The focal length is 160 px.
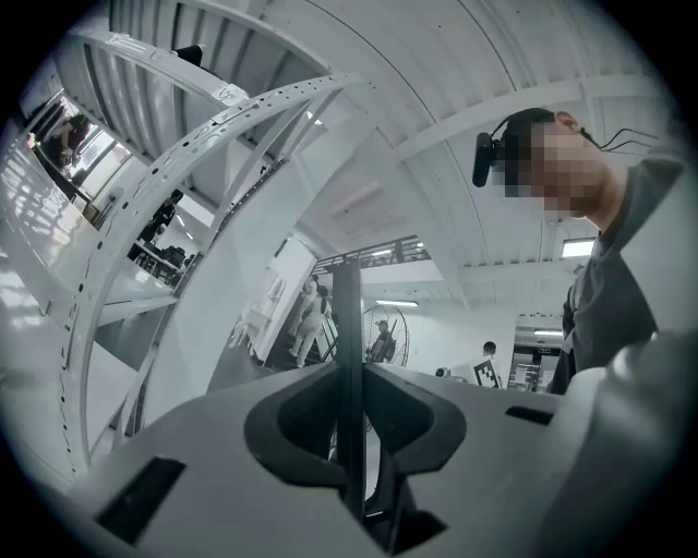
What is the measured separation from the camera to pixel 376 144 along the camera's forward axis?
1206 millimetres

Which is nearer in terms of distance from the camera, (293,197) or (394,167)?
(293,197)

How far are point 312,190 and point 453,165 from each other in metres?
1.366

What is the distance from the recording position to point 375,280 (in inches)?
139.95

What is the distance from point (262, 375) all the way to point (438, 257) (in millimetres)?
3121

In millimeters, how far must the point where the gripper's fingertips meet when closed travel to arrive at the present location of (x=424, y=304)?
3900

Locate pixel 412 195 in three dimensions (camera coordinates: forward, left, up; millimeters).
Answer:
(1505, -673, 863)

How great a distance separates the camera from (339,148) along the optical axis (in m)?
0.916

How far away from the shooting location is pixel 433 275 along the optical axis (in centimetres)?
257.5

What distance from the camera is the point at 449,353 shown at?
8.630 feet

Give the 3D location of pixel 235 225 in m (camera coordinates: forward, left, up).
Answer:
(0.565, 0.439, 0.220)

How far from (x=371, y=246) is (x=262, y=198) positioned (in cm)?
405.6

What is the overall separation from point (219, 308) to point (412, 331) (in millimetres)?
3627

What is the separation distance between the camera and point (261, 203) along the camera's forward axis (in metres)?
0.630

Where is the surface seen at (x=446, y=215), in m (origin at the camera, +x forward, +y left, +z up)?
(1.681, -1.165, 0.761)

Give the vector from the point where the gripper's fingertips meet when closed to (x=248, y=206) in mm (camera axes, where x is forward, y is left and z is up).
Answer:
(487, 416, 362)

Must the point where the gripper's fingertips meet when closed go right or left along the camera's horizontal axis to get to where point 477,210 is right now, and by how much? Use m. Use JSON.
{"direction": "right", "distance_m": 1.398}

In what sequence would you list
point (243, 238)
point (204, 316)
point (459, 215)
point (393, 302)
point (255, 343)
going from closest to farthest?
point (204, 316) < point (243, 238) < point (459, 215) < point (255, 343) < point (393, 302)

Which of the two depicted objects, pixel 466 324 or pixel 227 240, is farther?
pixel 466 324

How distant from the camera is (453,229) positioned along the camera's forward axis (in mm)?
1799

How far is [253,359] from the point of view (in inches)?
89.65

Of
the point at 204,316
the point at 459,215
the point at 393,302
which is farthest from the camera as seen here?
the point at 393,302

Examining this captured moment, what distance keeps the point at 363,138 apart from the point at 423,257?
2646mm

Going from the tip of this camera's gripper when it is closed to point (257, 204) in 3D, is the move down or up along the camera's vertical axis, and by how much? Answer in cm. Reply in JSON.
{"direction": "up", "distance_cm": 37.9}

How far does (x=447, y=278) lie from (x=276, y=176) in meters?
2.497

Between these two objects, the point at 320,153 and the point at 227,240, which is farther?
the point at 320,153

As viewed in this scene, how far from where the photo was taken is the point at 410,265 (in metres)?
3.029
